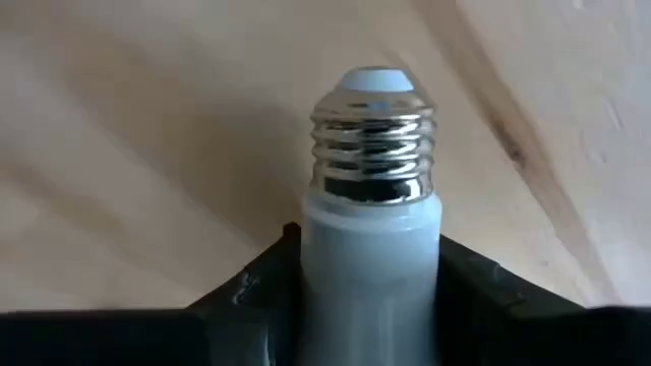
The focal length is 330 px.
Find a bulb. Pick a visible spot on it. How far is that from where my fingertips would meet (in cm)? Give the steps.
Where the fingertips would meet: pixel (362, 241), depth ≈ 10.9 cm
Bulb: pixel (371, 202), depth ≈ 7.1 cm
Forward = object depth - fingertip depth = 7.1 - 10.9 = -3.8 cm
Right of the fingertips ≈ -0.2 cm
Down from the fingertips ≈ -1.5 cm
Distance = √(forward² + right² + down²) = √((-3.8)² + (-0.2)² + (-1.5)²) = 4.1 cm
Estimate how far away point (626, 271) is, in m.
0.134
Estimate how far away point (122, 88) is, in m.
0.092
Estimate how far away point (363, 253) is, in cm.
7.0
